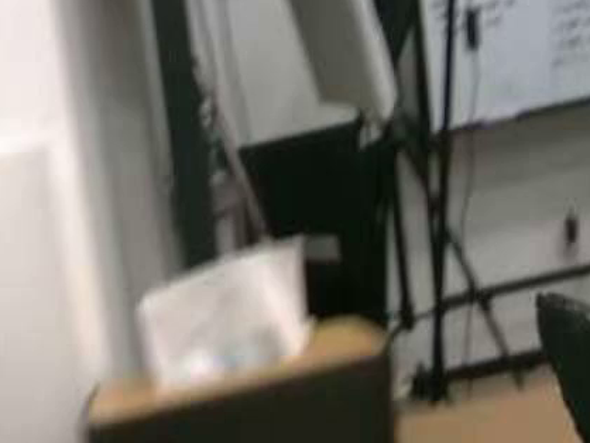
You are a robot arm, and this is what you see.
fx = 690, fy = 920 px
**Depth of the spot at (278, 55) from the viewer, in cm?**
roughly 246.5 centimetres

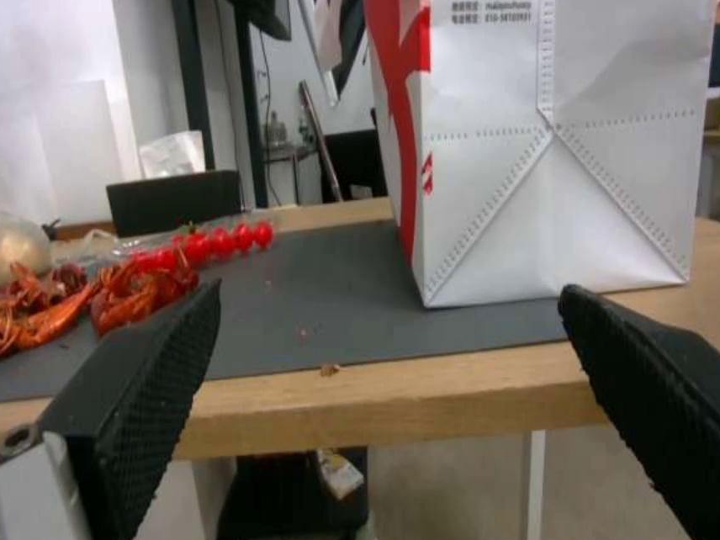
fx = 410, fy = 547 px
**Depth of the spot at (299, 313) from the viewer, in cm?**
roughly 30.0 centimetres

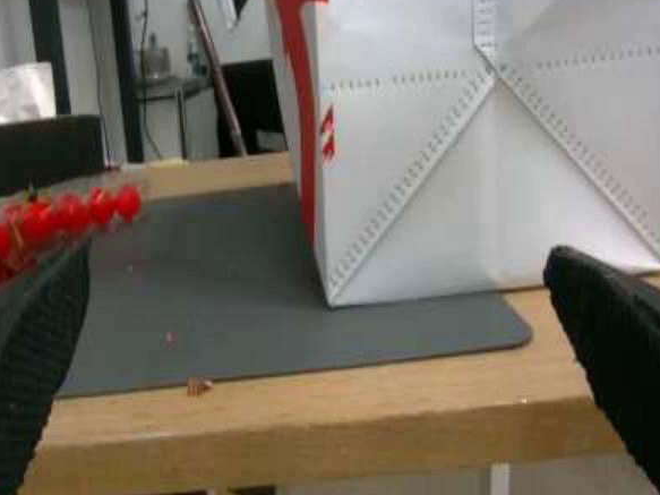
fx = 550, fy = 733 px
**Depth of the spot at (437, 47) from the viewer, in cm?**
roughly 27.1 centimetres

